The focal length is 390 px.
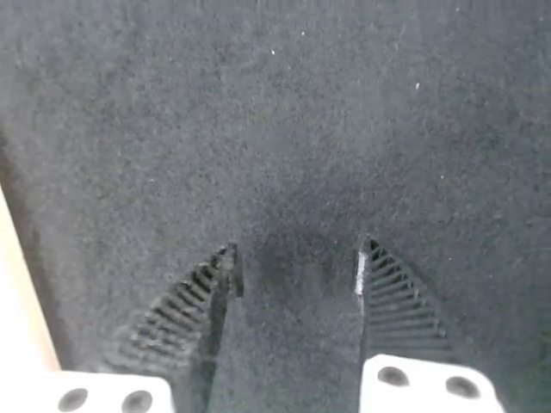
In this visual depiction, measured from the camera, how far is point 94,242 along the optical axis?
0.440 ft

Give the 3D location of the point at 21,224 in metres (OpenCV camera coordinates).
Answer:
(-0.085, 0.008, 0.134)

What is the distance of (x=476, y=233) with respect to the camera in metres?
0.133

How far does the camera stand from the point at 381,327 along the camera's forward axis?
8.9 centimetres

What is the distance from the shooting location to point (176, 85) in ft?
0.424

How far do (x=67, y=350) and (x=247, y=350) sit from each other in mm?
63

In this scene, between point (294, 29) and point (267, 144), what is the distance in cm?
3.8

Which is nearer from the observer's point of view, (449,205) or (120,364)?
(120,364)

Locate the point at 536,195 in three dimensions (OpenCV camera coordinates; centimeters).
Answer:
(8.9, -0.2, 13.1)

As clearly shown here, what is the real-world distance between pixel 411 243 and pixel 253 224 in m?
0.054

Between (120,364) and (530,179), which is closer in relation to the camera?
(120,364)

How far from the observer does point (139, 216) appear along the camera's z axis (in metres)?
0.133

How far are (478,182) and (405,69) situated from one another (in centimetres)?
4.5

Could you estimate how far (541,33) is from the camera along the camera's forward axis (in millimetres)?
126

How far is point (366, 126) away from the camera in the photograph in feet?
0.425

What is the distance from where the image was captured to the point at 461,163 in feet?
0.428

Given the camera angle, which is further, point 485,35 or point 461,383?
point 485,35

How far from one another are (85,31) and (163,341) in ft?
0.336

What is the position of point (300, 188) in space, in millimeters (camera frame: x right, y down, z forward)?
(10, -4, 132)

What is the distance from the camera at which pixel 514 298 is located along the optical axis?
5.30 inches

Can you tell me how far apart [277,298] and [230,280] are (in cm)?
2.8
